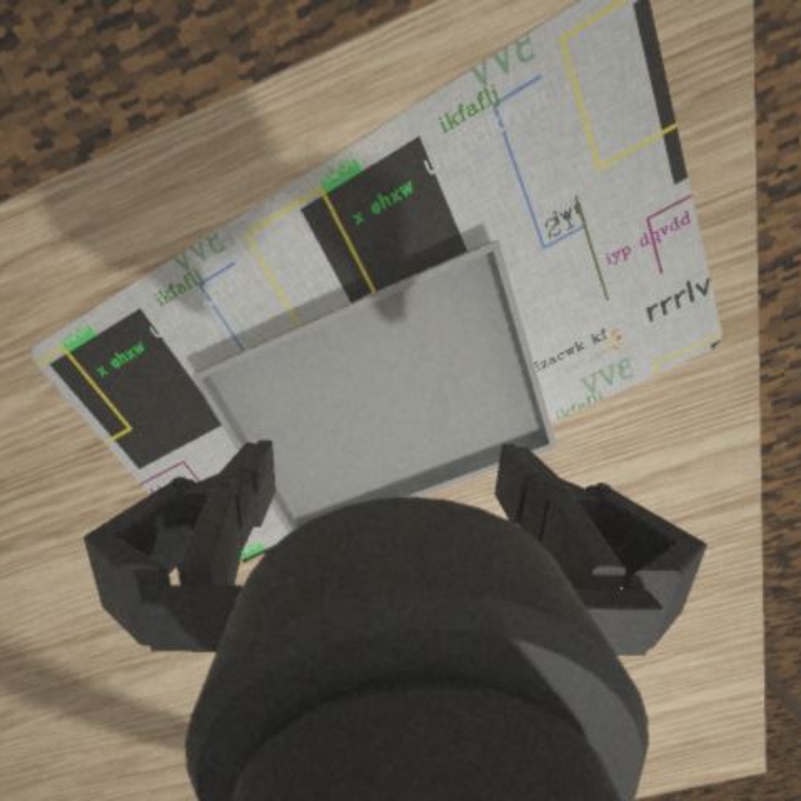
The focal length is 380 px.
Check the wrist cam and decide if the hand goes up or down to aim at pixel x=528, y=125.
Up.
Check the wrist cam and decide if the hand goes up or down to aim at pixel x=287, y=226.
Up.
Check the wrist cam and decide if the hand goes up or down to aim at pixel x=34, y=670.
Down.
How far in front of the tool tip does the tray at x=389, y=391 sit along the gripper's pointing direction, ignoring sideways offset?
0.097 m.
Determine the axial distance between the fingertips and pixel x=287, y=226.
0.098 m.
The gripper must shift which way to line up with pixel x=34, y=670, left or right?
Left.
The gripper should point straight at the tray at x=389, y=391. How far must it move in each in-plane direction?
Right by 0.007 m, up by 0.004 m.
